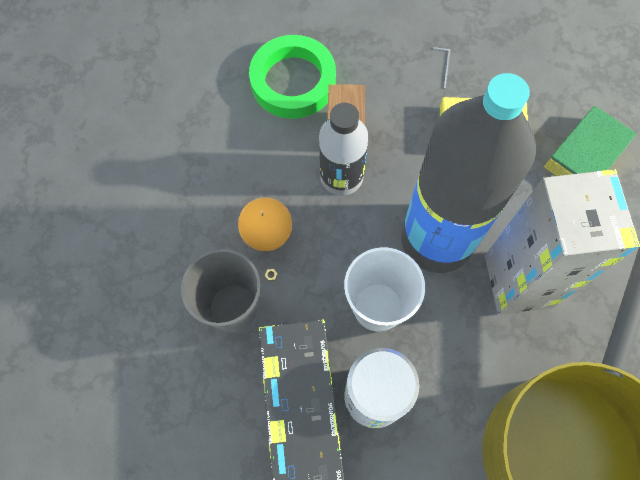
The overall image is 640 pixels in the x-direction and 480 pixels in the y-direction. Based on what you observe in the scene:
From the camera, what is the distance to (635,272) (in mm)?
616

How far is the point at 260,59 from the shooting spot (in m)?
0.81

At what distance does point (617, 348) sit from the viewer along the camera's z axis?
0.60 m

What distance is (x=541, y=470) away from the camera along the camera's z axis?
652 mm

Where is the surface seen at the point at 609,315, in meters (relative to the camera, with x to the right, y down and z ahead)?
(0.330, 0.086, 0.711)

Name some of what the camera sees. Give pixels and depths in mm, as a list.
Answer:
- bottle [469, 174]: 505 mm
- cup [222, 290]: 723 mm

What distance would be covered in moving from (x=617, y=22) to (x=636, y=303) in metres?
0.44

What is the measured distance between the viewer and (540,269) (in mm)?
566

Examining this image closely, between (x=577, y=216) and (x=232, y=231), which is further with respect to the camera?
(x=232, y=231)

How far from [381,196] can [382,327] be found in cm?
18.6

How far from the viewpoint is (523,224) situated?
23.46 inches

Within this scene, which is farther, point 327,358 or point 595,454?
point 595,454

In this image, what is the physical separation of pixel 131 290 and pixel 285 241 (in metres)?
0.19

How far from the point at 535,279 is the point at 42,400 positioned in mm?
536

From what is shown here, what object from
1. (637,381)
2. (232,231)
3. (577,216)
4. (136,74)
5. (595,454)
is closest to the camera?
(577,216)

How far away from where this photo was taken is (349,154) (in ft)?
2.20

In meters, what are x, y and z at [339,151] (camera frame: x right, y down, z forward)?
(0.021, -0.095, 0.667)

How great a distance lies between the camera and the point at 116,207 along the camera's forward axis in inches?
30.09
